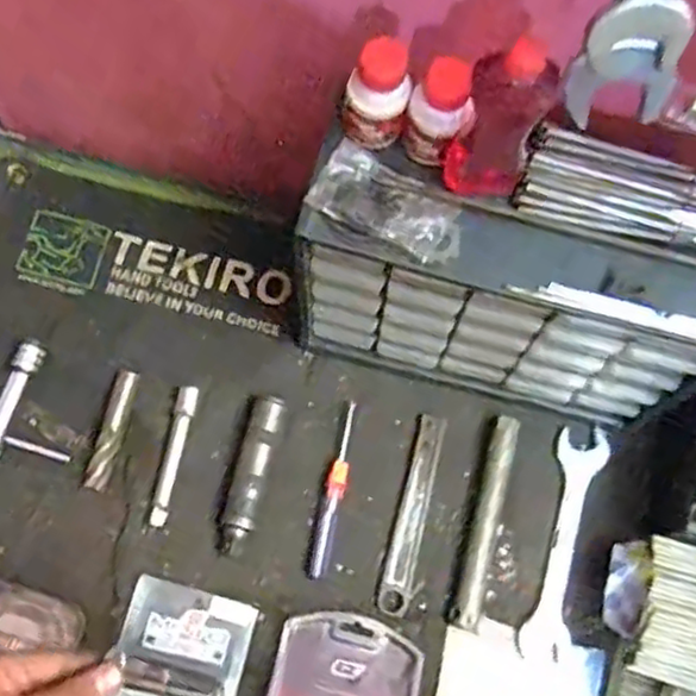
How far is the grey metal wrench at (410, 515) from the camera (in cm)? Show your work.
Edges: (433, 417), (390, 616)
Actual size parallel to the image plane ≈ 17.4 cm
Size in pixels = √((433 − 390)² + (616 − 417)²) = 204 px
Focal length ≈ 800 px
Depth = focal length × actual size ÷ size in pixels = 800 × 17.4 ÷ 204 = 68.2 cm
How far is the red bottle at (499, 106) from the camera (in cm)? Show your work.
Edges: (530, 36), (474, 196)
Actual size parallel to the image plane ≈ 9.8 cm
Size in pixels = √((530 − 474)² + (196 − 36)²) = 170 px
Depth = focal length × actual size ÷ size in pixels = 800 × 9.8 ÷ 170 = 46.1 cm
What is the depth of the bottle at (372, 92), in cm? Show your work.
Edges: (392, 36), (362, 147)
Actual size parallel to the image plane ≈ 7.1 cm
Size in pixels = √((392 − 362)² + (147 − 36)²) = 115 px
Depth = focal length × actual size ÷ size in pixels = 800 × 7.1 ÷ 115 = 49.4 cm
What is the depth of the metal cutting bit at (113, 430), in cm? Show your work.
Edges: (130, 370), (92, 490)
Actual size parallel to the image plane ≈ 10.8 cm
Size in pixels = √((130 − 92)² + (490 − 370)²) = 126 px
Depth = focal length × actual size ÷ size in pixels = 800 × 10.8 ÷ 126 = 68.6 cm
